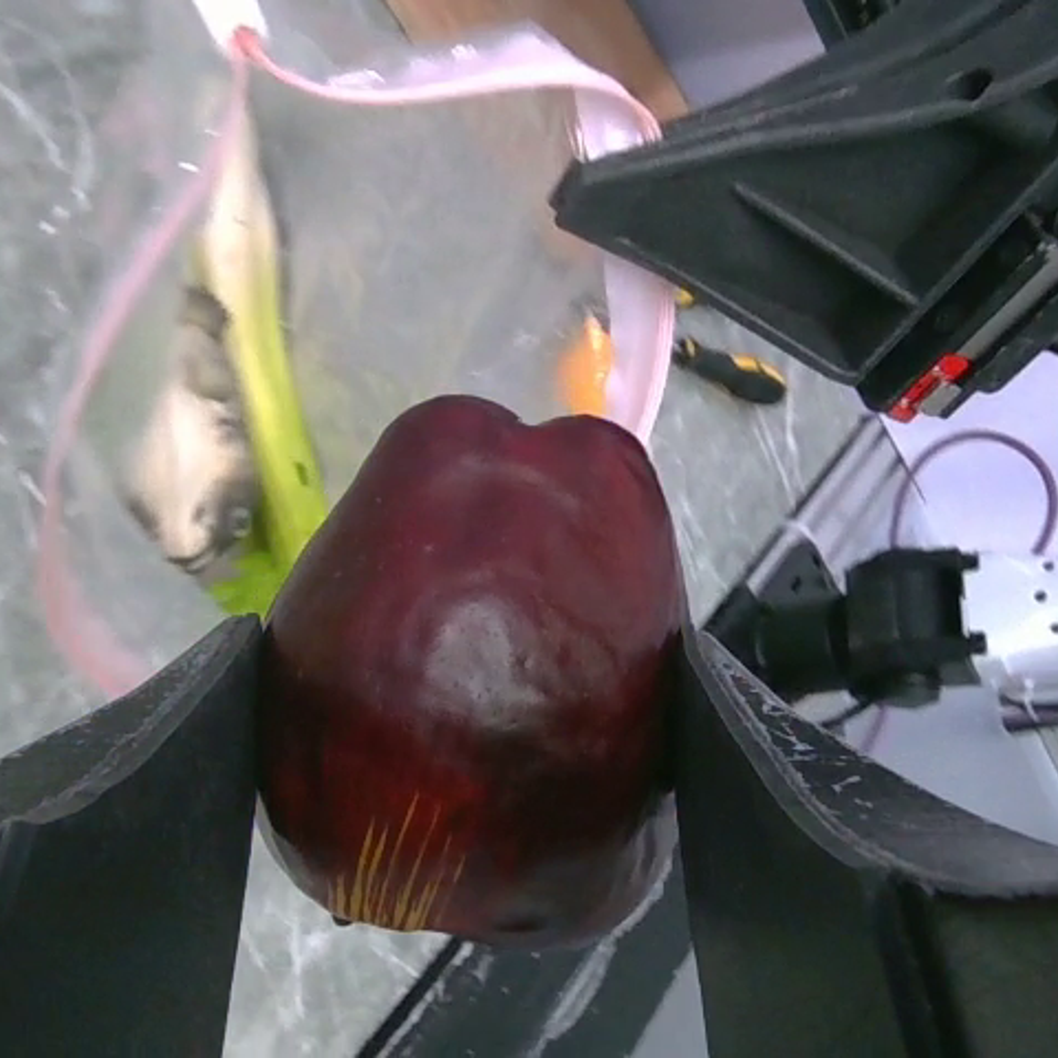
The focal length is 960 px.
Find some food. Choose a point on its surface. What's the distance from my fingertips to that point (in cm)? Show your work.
Where the fingertips would meet: at (480, 647), depth ≈ 14.9 cm
Food: at (479, 605), depth ≈ 12.2 cm
Forward = object depth - fingertip depth = 12.2 - 14.9 = -2.7 cm
Right of the fingertips ≈ 0.1 cm
Down from the fingertips ≈ -0.8 cm
Straight-line distance = sqrt(forward^2 + right^2 + down^2) = sqrt((-2.7)^2 + 0.1^2 + (-0.8)^2) = 2.8 cm
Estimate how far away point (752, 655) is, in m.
0.62
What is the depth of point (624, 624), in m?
0.13
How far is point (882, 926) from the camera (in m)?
0.06
